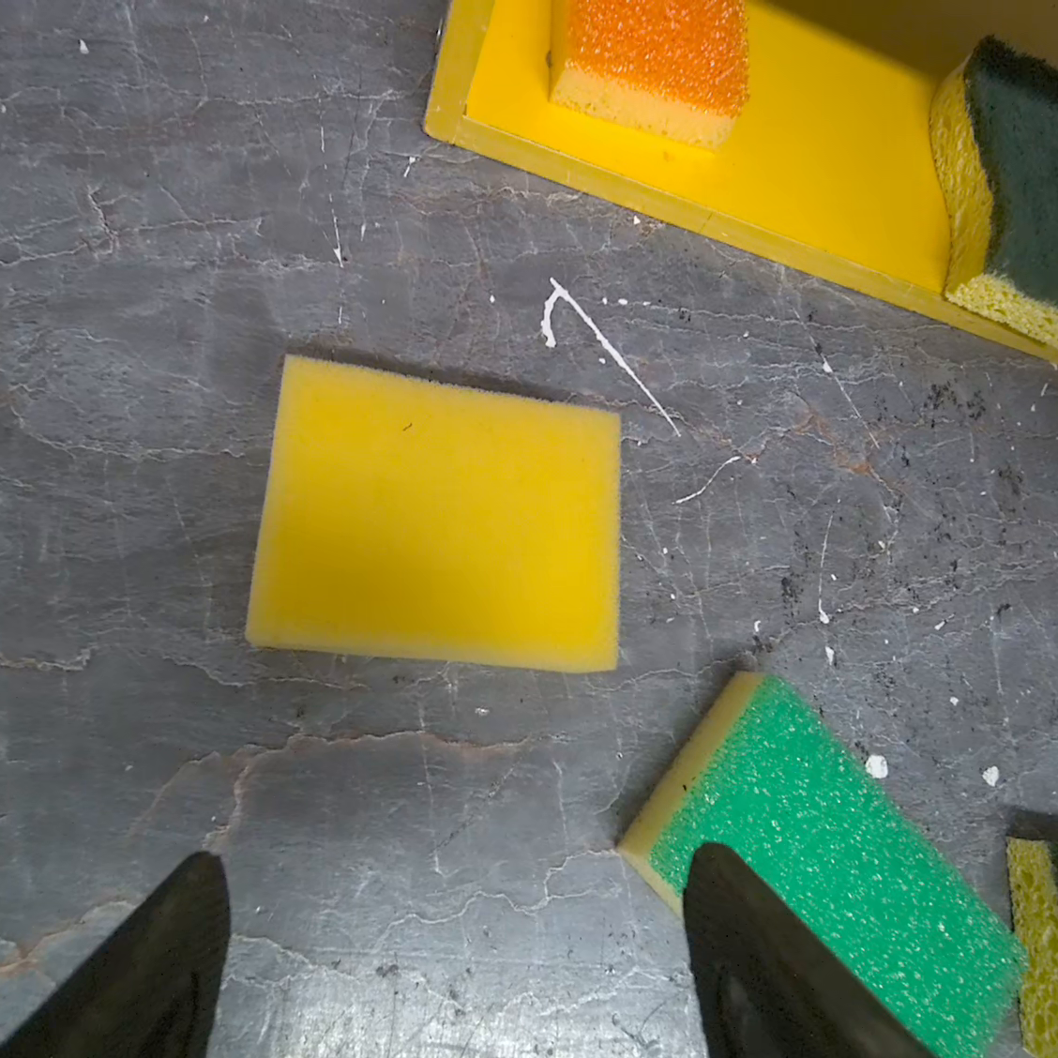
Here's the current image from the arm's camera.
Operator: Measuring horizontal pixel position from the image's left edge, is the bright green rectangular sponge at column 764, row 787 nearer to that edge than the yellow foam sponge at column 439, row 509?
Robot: no
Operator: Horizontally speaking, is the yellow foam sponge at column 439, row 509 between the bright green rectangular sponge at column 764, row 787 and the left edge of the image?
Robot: yes
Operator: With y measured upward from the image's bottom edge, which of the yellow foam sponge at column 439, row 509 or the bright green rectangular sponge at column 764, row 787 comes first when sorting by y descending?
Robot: the yellow foam sponge
